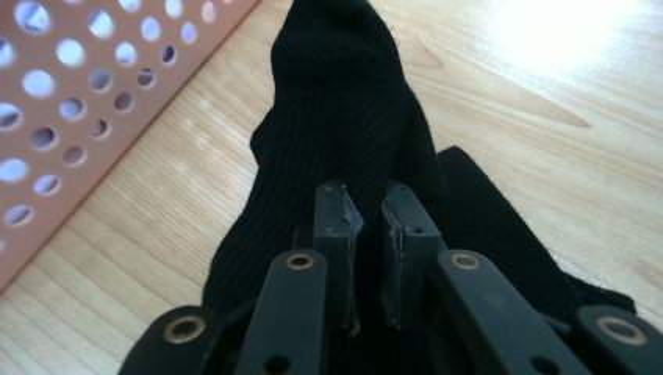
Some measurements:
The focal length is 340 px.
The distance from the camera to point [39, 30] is 10.8 cm.
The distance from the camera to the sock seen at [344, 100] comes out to 11.1 cm.
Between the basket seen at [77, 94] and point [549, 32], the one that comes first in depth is the basket seen at [77, 94].
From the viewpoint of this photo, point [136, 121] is 16.0 cm away.
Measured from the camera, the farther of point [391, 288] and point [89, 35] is point [89, 35].
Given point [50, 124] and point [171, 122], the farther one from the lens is point [171, 122].
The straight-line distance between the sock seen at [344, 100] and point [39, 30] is 10.0 cm.
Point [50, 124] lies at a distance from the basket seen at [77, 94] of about 1.4 cm.
